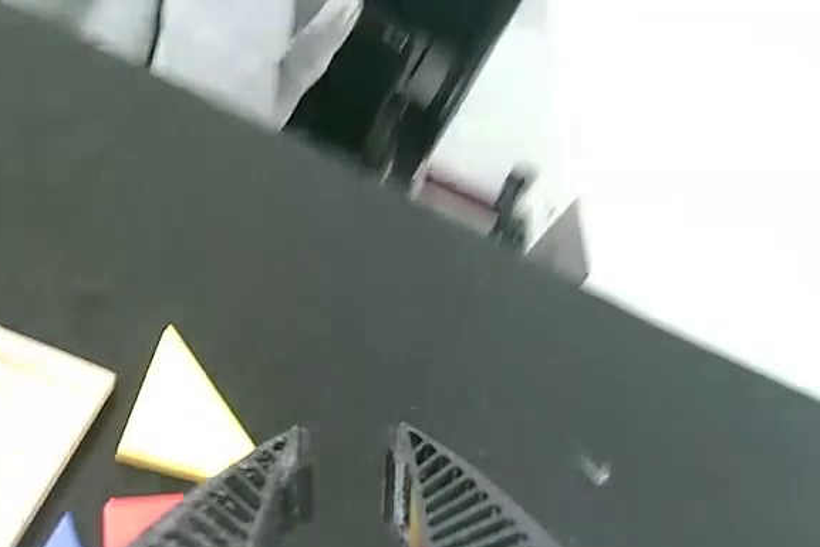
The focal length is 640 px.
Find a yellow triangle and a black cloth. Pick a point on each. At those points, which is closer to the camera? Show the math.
Yellow triangle: pixel (184, 432), depth ≈ 27.5 cm
Black cloth: pixel (91, 209), depth ≈ 33.2 cm
Compare the depths: 27.5 < 33.2
Closer to the camera: yellow triangle
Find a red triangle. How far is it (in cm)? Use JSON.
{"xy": [130, 517], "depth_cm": 24.5}
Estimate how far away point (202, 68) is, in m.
0.673
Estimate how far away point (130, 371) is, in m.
0.284
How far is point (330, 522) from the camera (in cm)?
27.7
